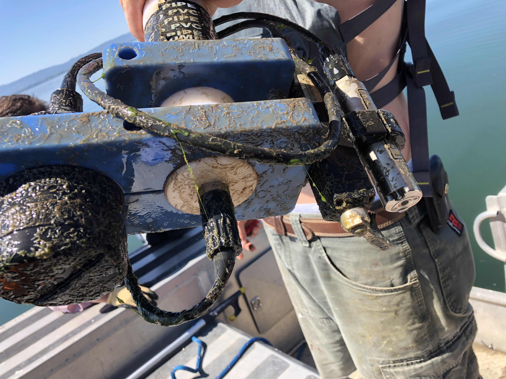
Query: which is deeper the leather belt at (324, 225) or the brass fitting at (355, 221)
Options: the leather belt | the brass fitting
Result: the leather belt
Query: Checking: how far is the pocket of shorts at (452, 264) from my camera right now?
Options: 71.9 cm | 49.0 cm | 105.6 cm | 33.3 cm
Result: 71.9 cm
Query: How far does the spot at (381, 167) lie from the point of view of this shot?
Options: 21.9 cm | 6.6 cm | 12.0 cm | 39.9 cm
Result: 39.9 cm
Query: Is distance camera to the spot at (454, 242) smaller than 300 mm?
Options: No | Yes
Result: No
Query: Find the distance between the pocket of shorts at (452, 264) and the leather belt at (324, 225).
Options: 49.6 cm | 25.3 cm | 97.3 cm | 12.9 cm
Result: 25.3 cm
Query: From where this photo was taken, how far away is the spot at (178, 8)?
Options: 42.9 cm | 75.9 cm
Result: 42.9 cm
